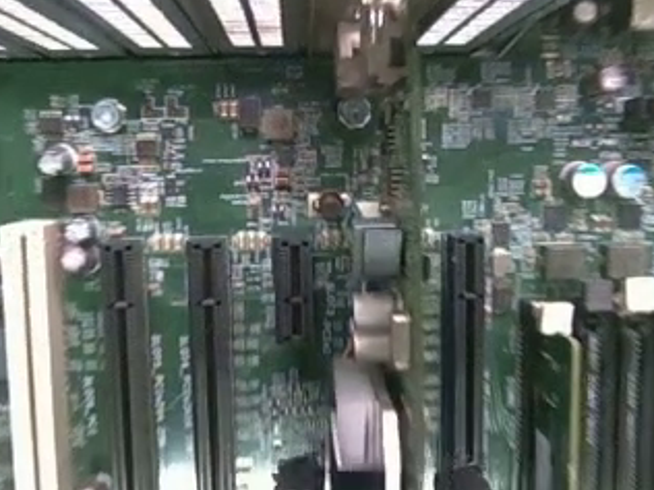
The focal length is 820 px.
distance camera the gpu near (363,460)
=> ~0.125 m
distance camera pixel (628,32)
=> ~0.187 m
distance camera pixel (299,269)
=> ~0.196 m
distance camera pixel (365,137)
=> ~0.197 m
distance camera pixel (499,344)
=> ~0.202 m
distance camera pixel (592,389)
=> ~0.201 m
